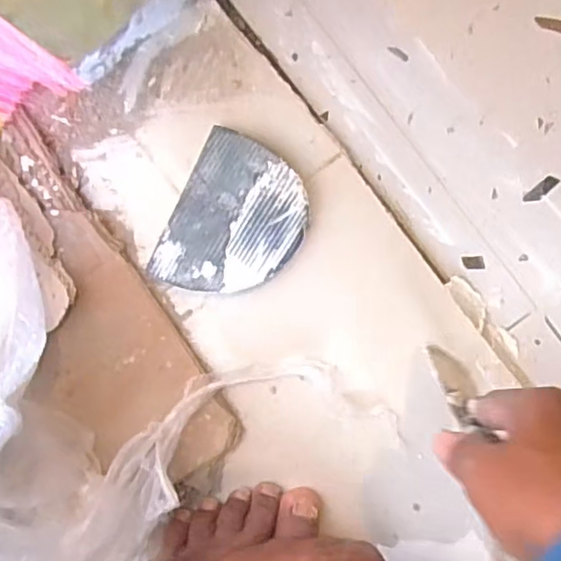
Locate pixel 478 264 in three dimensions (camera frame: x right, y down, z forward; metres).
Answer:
(0.136, -0.011, 0.431)

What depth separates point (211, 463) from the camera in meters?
0.419

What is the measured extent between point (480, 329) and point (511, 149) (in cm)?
12.5

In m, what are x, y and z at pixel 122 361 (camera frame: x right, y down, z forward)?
(-0.106, 0.054, 0.413)

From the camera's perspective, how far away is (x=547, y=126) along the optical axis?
16.81 inches

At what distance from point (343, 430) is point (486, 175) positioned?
7.83 inches

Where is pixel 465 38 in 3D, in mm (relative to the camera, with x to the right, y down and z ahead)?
(125, -164, 423)

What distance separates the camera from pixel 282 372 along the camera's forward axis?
16.56 inches

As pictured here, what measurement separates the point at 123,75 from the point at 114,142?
45mm

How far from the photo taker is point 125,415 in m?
0.412

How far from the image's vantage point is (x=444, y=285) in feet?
1.387

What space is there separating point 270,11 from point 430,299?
223 mm

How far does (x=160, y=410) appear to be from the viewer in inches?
16.17

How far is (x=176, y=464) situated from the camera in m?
0.413

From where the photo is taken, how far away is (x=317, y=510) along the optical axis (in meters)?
0.423

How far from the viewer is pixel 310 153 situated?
0.412m

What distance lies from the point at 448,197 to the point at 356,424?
0.166 m

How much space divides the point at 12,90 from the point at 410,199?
0.270 meters
